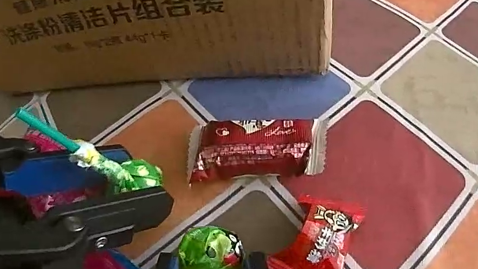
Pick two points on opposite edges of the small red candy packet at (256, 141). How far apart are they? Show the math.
Actual size ≈ 2.3 cm
Edges: (255, 120), (259, 175)
Size in pixels = sqrt((259 - 255)^2 + (175 - 120)^2) = 55 px
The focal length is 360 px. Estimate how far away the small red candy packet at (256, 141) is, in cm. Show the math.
Distance = focal length * actual size / size in pixels = 360 * 2.3 / 55 = 15.1 cm
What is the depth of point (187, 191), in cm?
16.0
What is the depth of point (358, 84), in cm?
17.1
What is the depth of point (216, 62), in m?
0.18
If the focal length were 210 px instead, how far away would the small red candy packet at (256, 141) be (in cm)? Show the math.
Distance = focal length * actual size / size in pixels = 210 * 2.3 / 55 = 8.8 cm
